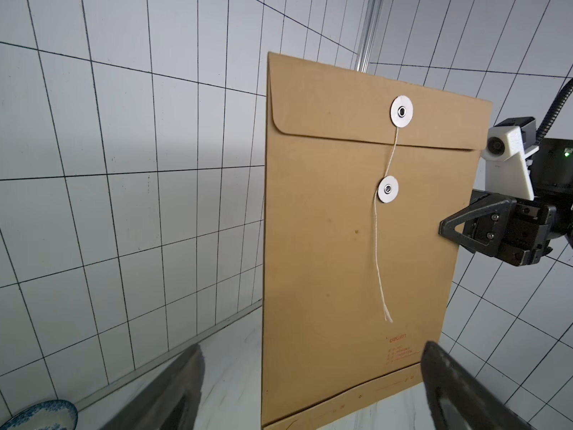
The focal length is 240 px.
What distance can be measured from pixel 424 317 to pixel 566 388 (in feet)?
2.050

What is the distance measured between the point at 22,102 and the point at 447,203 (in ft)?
1.762

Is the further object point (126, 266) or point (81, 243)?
point (126, 266)

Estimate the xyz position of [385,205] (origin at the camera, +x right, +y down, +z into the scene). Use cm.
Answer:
(9.5, -0.8, 22.3)

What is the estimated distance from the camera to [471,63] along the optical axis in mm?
551

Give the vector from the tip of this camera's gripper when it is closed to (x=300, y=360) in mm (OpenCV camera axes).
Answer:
(8, 81, 137)

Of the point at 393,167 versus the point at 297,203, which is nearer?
the point at 297,203

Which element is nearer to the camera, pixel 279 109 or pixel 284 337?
pixel 279 109

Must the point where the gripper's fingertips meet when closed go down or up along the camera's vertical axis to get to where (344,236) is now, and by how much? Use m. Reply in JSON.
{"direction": "up", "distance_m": 0.033}

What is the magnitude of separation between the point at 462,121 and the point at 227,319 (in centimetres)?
75.2

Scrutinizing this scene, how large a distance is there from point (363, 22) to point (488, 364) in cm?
98.7

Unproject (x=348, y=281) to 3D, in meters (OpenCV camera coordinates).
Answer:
(0.061, 0.060, 0.229)

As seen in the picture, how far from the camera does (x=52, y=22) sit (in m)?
0.328

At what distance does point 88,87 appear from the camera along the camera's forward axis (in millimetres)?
372

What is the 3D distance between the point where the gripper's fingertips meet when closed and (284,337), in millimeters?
134

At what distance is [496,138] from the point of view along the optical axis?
24.9cm

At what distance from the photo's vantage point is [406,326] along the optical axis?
274mm

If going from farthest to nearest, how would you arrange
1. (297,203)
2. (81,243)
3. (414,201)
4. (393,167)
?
1. (81,243)
2. (414,201)
3. (393,167)
4. (297,203)

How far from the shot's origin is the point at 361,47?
718 millimetres

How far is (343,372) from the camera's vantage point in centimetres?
25.8

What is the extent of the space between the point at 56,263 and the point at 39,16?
0.334m

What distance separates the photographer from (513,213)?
0.254 meters

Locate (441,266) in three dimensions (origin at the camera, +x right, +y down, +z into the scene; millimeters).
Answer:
(182, 57, 271)

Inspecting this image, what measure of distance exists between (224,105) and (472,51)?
1.944ft

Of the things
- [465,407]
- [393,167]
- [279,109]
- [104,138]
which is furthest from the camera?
[104,138]

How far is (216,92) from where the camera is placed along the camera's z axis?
1.626 ft

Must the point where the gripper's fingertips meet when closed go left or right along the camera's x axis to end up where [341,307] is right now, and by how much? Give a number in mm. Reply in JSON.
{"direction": "right", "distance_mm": 48}
